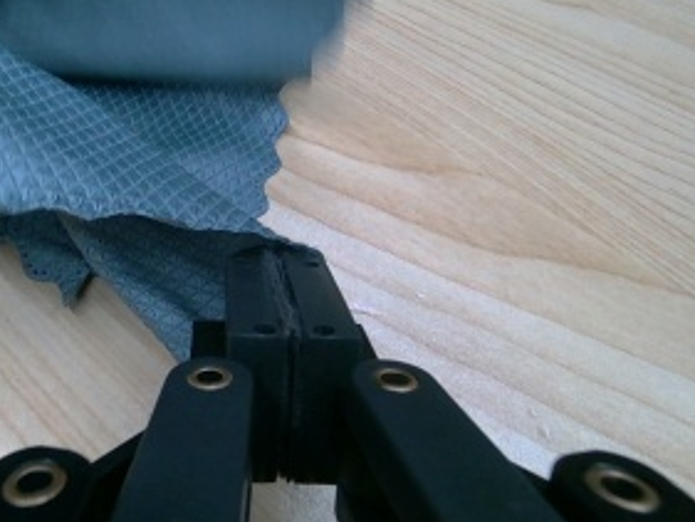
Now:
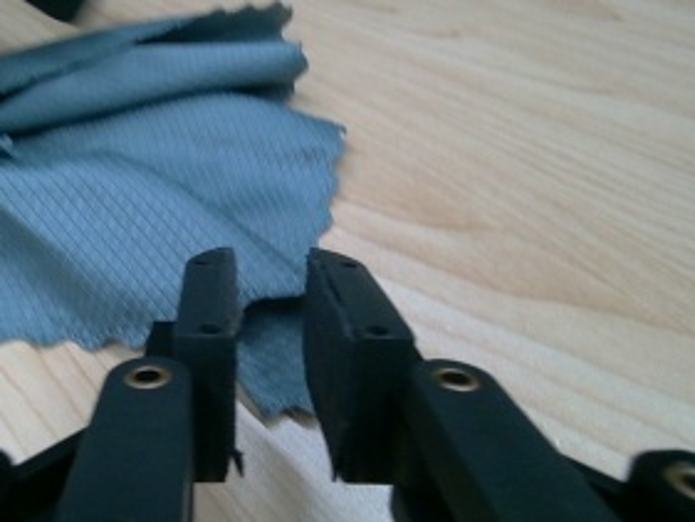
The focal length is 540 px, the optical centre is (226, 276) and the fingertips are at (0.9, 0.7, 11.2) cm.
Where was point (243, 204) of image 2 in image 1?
[183, 139]
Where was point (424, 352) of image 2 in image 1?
[389, 332]
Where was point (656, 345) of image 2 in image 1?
[648, 307]
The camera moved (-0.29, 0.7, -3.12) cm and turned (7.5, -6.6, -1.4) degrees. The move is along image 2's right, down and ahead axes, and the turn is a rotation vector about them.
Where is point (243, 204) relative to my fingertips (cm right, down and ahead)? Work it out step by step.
Match in image 1: (183, 139)
Lens distortion: too large to triangulate
Depth by eye: about 17.1 cm
Right of the camera = (x - centre x) * depth / focal length = (243 - 226) * 17.1 / 540 = 0.5 cm
Down from the camera = (y - centre y) * depth / focal length = (204 - 276) * 17.1 / 540 = -2.3 cm
From the fingertips = (right, down, depth) - fingertips = (0.5, -2.3, 17.1) - (0.9, 0.7, 11.2) = (-0.4, -3.0, 5.9) cm
Would closing now pinch that exact spot? no
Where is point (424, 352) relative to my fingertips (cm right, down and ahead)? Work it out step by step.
Match in image 1: (389, 332)
Lens distortion: small
Corrected for the turn = (389, 332) rotated by (-7.5, 6.6, 1.4) degrees = (462, 414)
Disparity in y = 414 - 352 = 62 px
Pixels from centre = 414 - 276 = 138 px
Depth = (focal length * move down - pixels from centre * move ahead) / disparity = (540 * 0.7 - 138 * (-3.12)) / 62 = (378 - (-430.56)) / 62 = 808.56 / 62 = 13.0 cm
Right of the camera = (x - centre x) * depth / focal length = (424 - 226) * 13.0 / 540 = 4.8 cm
Down from the camera = (y - centre y) * depth / focal length = (352 - 276) * 13.0 / 540 = 1.8 cm
From the fingertips = (right, down, depth) - fingertips = (4.8, 1.8, 13.0) - (0.9, 0.7, 11.2) = (3.9, 1.1, 1.8) cm
Would closing now pinch that exact spot? maybe
